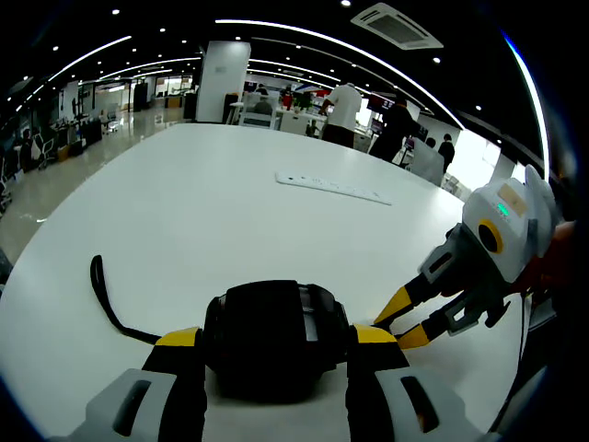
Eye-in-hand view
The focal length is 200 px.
(1) How much is the distance from the black tape measure case @ <271, 336> to the distance @ <350, 105>?
(a) 3.10 meters
(b) 1.93 meters
Solution: (a) 3.10 meters
(2) How much is the distance from the point at <363, 157> to the point at <228, 150>?
(a) 1.19 meters
(b) 0.62 meters
Solution: (b) 0.62 meters
(3) How much is the distance from the point at <324, 284> to the point at <266, 70>?
(a) 6.91 meters
(b) 3.34 meters
Solution: (a) 6.91 meters
(4) How much is the distance from the point at <226, 101> to the point at <427, 102>?
(a) 6.04 meters
(b) 12.11 meters
Solution: (a) 6.04 meters
(5) The distance @ <350, 105> or the black tape measure case @ <271, 336>, farther from camera?
(a) the distance
(b) the black tape measure case
Solution: (a) the distance
(6) Depth of the point at <266, 70> from the viewer?
(a) 2.51 meters
(b) 8.75 meters
(c) 4.68 meters
Solution: (c) 4.68 meters
